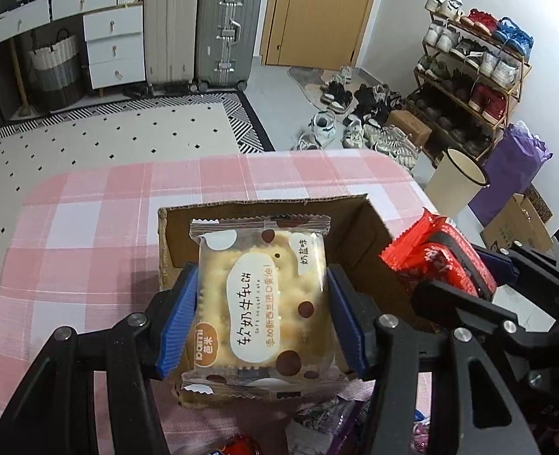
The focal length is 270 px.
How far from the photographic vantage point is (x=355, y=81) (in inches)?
105.04

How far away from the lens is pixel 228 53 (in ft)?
5.39

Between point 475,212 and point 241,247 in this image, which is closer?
point 241,247

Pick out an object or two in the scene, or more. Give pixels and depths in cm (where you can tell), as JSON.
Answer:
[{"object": "bin", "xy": [456, 184], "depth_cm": 125.0}, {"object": "clear-wrapped nougat cracker packet", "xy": [262, 300]}, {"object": "rug", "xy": [97, 141], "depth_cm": 127.8}, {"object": "pink checked tablecloth", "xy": [89, 231], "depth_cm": 34.1}, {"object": "shoe rack", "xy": [473, 71]}, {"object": "open cardboard box", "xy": [361, 226], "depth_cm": 33.3}]

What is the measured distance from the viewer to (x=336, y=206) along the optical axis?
320 mm

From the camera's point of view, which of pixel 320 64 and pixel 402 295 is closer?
pixel 402 295

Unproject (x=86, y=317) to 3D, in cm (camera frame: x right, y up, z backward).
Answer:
(-24.8, -12.5, -26.5)

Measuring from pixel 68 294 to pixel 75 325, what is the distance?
0.05 meters

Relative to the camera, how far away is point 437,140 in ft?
5.96

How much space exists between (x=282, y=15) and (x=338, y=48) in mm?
880

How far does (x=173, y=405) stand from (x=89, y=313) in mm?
160

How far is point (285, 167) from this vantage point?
20.23 inches

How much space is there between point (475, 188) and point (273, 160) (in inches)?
50.77

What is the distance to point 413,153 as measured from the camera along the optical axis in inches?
67.02

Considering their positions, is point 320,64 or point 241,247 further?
point 320,64

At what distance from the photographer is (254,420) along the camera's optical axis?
24.4cm

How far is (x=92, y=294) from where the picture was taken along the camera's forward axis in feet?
0.94

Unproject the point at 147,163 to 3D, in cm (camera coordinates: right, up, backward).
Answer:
(-25.3, 11.8, -45.5)
